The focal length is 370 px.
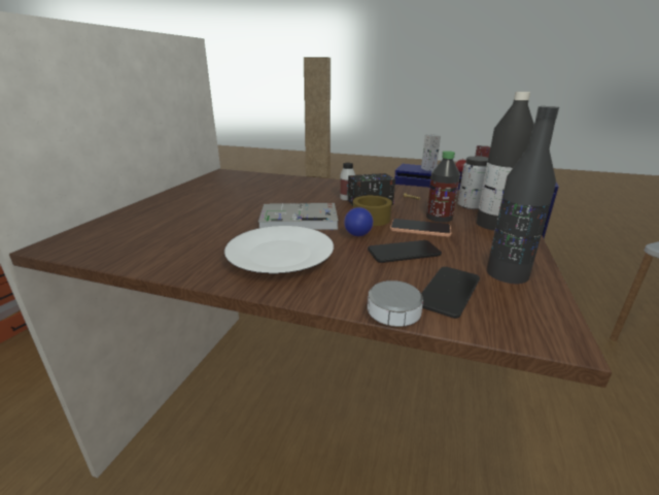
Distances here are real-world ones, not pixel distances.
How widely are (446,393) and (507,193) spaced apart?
0.983 metres

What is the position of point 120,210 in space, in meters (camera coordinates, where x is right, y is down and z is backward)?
(-0.573, -0.100, -1.009)

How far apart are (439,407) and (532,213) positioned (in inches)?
36.98

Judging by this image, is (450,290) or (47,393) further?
(47,393)

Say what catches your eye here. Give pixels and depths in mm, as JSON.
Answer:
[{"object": "phone", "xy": [420, 227], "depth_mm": 894}, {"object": "bottle", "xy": [345, 179], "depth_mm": 1079}, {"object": "ball", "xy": [358, 222], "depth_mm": 821}, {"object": "can", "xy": [394, 303], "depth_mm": 552}]

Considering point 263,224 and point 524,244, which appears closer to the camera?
point 524,244

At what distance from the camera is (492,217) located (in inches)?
34.97

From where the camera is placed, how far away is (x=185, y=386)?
54.89 inches

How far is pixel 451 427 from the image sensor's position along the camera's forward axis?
123.9cm

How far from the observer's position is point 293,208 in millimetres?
965

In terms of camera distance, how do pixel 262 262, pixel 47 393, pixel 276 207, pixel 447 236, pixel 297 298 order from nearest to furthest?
pixel 297 298, pixel 262 262, pixel 447 236, pixel 276 207, pixel 47 393

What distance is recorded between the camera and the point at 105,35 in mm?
914

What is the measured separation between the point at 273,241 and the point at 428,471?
85.2cm

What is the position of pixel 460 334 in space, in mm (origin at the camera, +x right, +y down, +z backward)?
(194, 129, -543)

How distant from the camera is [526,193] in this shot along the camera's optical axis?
23.80 inches

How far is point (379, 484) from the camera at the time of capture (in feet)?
3.503

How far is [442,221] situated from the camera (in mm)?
946

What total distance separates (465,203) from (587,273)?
1.662m
